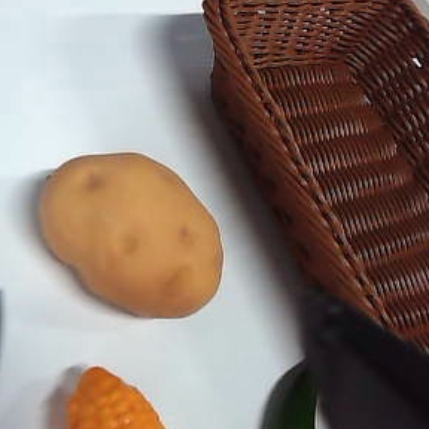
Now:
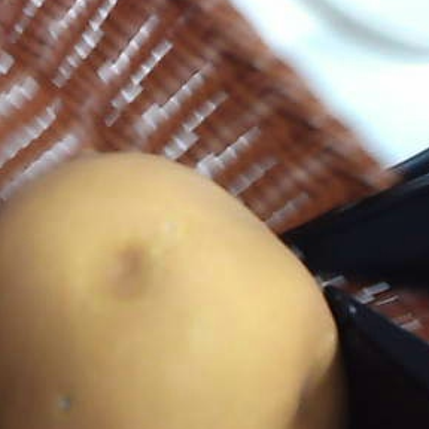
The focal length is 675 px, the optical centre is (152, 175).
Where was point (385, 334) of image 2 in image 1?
on the gripper
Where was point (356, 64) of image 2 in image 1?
hidden
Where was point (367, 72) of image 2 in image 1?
out of view
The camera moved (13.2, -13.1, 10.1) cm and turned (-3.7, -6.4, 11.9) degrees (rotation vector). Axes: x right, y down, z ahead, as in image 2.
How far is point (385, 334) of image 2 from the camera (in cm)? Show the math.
Match in image 1: it moves with the camera, so can't triangulate
Estimated depth ≈ 10.8 cm
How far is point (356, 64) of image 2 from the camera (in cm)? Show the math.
Match in image 1: hidden, so can't triangulate
Estimated depth ≈ 45.5 cm
